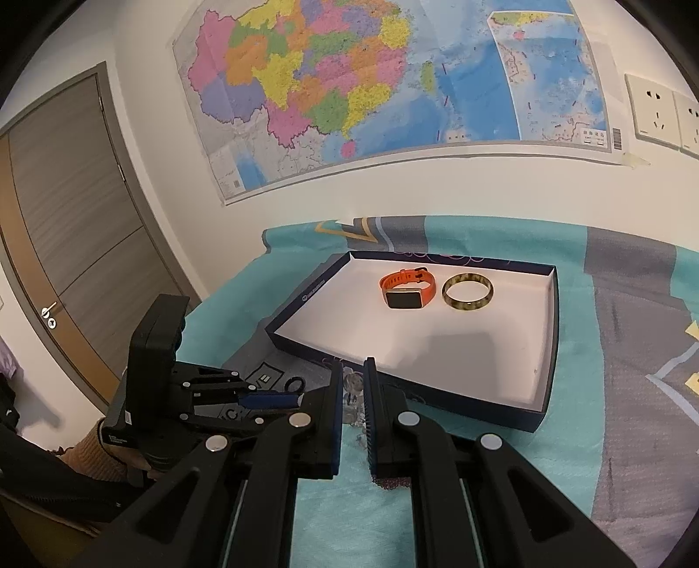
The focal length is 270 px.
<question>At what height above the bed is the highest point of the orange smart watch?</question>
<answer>about 1.0 inches</answer>
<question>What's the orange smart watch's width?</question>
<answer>about 2.5 inches</answer>
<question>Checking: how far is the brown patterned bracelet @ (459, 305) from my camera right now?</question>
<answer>about 10.8 inches</answer>
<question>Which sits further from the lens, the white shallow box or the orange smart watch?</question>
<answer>the orange smart watch</answer>
